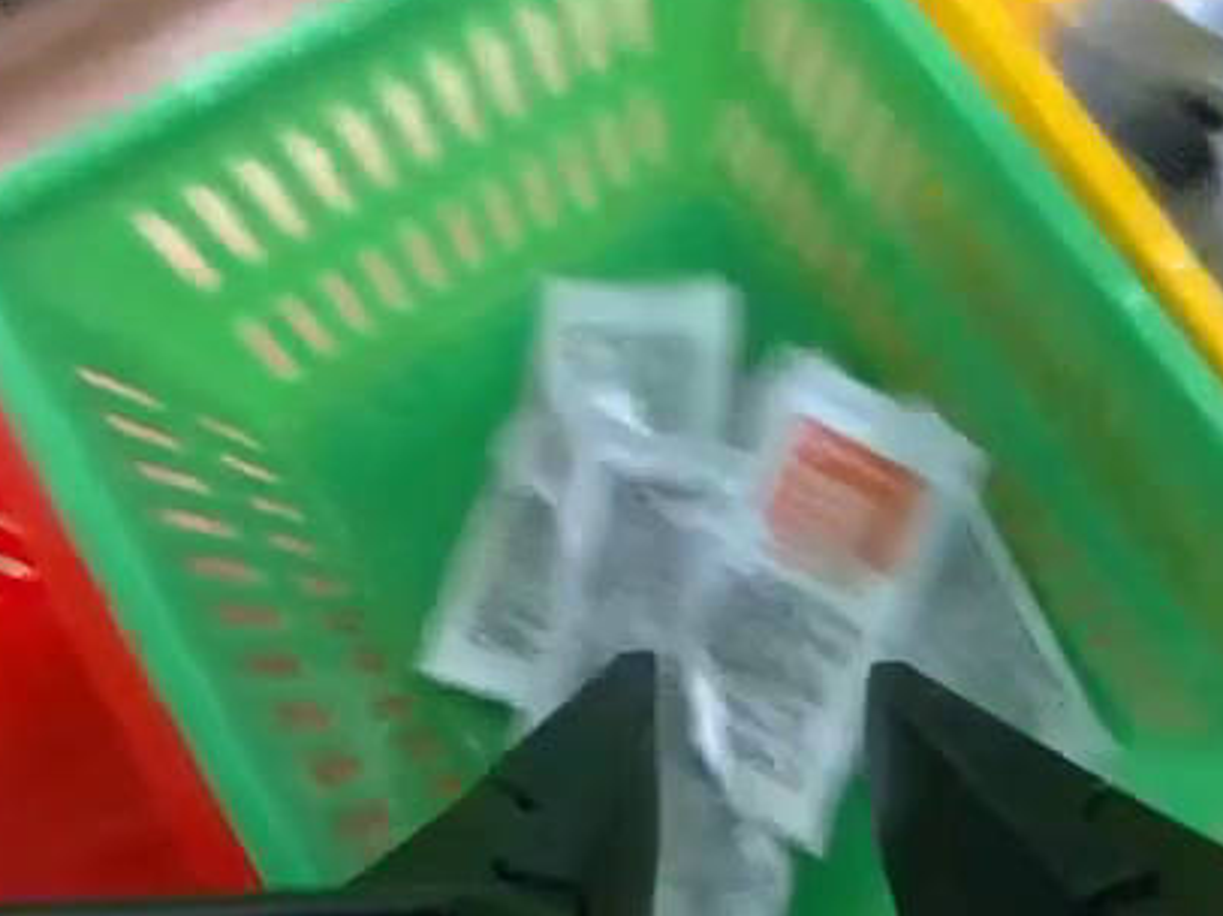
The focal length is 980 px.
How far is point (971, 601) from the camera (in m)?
0.150
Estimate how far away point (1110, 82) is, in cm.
12.4
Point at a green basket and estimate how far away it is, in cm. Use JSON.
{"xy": [245, 275], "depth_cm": 13.6}
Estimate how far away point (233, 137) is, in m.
0.119
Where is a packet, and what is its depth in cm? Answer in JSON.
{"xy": [829, 534], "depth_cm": 13.6}
